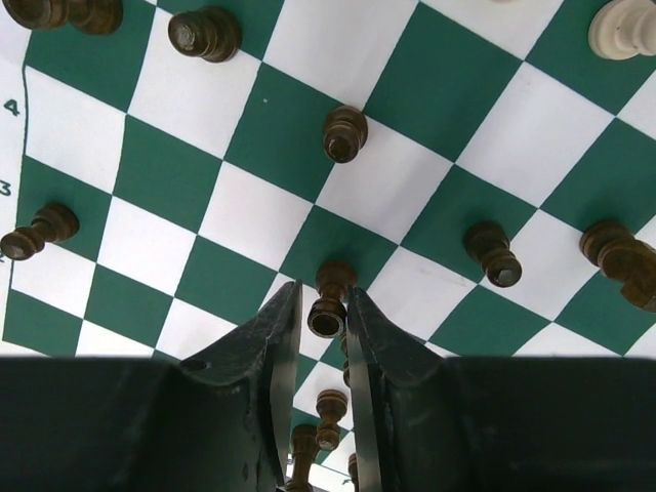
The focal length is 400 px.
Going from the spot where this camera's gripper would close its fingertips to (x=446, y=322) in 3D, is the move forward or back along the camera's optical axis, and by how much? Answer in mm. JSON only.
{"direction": "forward", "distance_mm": 24}

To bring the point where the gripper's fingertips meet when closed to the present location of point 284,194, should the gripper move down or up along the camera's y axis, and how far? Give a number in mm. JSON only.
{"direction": "up", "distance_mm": 37}

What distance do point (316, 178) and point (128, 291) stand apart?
10.5cm

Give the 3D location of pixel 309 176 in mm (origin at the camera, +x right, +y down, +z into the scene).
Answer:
(-8, -25, 148)

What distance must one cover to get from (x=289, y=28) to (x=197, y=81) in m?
0.036

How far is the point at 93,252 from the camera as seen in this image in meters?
0.175

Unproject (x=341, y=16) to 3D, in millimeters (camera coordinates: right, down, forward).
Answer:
(4, -70, 123)

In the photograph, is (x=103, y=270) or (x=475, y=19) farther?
(x=103, y=270)

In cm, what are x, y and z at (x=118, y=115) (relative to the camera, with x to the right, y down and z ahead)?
(-7.6, -4.7, 14.4)

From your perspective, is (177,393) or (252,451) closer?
(177,393)

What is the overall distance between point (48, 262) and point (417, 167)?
0.549ft

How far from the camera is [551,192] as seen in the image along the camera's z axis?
0.466 ft

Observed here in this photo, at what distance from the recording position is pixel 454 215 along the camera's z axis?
0.490 feet

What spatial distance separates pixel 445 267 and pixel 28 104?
16.9 cm

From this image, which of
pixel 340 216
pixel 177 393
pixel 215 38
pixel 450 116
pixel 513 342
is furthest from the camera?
pixel 513 342

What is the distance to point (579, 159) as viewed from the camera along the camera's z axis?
136 millimetres

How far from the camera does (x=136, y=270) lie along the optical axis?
0.177 metres

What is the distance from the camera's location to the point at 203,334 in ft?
0.630

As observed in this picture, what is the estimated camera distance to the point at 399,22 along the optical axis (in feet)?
0.400

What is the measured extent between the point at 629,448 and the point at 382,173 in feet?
0.399

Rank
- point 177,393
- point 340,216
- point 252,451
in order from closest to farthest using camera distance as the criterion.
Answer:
point 177,393, point 252,451, point 340,216

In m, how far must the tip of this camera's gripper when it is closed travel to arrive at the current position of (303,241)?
0.024

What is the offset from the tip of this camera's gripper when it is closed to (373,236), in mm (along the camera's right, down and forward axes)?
(20, -22, 7)

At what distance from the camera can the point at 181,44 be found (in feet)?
0.354

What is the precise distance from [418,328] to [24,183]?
17.6cm

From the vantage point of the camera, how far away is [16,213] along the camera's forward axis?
170 millimetres

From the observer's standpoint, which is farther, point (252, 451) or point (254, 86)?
point (254, 86)
